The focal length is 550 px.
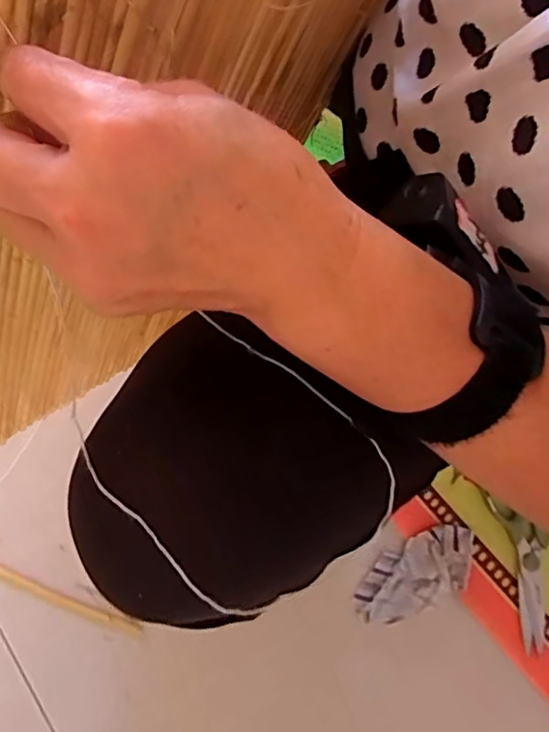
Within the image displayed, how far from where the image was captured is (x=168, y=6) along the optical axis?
0.216m

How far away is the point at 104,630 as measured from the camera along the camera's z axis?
64.4cm

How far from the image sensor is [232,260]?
6.54 inches

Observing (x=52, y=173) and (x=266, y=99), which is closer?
(x=52, y=173)

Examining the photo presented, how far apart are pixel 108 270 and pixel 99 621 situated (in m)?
0.590

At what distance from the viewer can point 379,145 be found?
1.157ft

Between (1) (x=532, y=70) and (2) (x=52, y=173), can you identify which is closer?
(2) (x=52, y=173)

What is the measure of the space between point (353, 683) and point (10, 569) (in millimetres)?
960

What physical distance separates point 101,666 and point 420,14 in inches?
26.47

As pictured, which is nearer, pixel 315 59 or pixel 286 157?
pixel 286 157

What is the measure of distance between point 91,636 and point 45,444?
208 millimetres

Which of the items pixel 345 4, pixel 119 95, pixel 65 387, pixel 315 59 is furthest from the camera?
pixel 65 387

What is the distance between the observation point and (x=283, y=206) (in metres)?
0.159

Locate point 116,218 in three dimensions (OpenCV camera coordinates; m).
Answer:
(-0.044, -0.041, 0.141)

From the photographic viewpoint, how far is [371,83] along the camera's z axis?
346 millimetres

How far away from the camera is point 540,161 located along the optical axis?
22.8 centimetres

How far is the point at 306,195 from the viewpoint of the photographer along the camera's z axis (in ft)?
0.536

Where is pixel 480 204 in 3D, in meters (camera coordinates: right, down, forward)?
(0.100, -0.082, 0.272)

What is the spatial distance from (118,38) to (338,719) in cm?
133.9

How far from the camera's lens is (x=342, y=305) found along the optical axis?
0.179m

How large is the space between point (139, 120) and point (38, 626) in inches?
25.37

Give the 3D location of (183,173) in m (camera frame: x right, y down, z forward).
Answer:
(-0.025, -0.053, 0.140)

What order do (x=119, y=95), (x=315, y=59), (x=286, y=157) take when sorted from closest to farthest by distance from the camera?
(x=119, y=95), (x=286, y=157), (x=315, y=59)
